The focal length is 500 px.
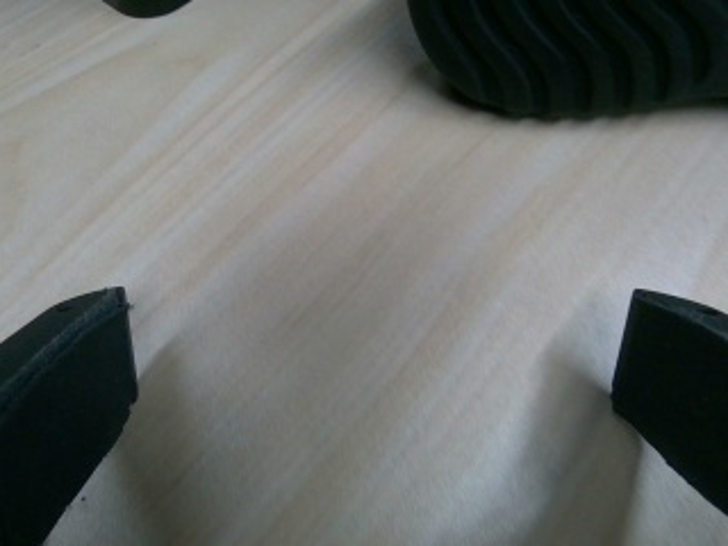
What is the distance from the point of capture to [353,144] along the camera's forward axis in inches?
5.09

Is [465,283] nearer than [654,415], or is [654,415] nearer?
[654,415]

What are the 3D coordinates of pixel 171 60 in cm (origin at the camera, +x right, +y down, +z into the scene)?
(-5.5, -6.1, 13.8)

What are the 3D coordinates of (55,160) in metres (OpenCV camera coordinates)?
(-0.079, -0.029, 0.121)

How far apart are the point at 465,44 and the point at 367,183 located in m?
0.041

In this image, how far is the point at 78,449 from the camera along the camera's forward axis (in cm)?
6.5

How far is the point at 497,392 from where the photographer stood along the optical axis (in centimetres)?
10.3

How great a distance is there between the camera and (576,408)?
0.338ft

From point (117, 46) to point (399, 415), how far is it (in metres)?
0.130

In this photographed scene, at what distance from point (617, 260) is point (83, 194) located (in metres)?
0.129

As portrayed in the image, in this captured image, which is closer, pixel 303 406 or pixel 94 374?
pixel 94 374

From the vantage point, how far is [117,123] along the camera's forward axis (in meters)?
0.127

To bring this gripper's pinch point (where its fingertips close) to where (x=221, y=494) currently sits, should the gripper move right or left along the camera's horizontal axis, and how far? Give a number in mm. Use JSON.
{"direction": "left", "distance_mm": 28}

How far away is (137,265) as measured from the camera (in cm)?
11.0

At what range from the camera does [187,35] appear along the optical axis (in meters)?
0.143

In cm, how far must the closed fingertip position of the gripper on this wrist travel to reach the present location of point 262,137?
5.4

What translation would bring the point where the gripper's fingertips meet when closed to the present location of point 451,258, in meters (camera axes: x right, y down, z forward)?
(0.018, -0.011, 0.003)

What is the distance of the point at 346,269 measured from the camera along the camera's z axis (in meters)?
0.113

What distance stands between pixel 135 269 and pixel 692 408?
0.108m

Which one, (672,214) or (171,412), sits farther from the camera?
(672,214)

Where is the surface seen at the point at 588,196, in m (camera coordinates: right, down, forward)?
(0.056, -0.019, 0.127)

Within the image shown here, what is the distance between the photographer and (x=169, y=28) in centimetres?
14.4

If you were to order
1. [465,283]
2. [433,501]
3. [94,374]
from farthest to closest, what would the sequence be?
[465,283]
[433,501]
[94,374]

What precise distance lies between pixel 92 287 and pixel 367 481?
73 mm

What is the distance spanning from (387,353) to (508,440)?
0.095ft

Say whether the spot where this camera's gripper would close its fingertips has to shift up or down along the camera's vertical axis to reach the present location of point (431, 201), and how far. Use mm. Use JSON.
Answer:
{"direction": "up", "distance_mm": 25}

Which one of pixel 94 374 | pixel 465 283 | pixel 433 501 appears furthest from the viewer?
pixel 465 283
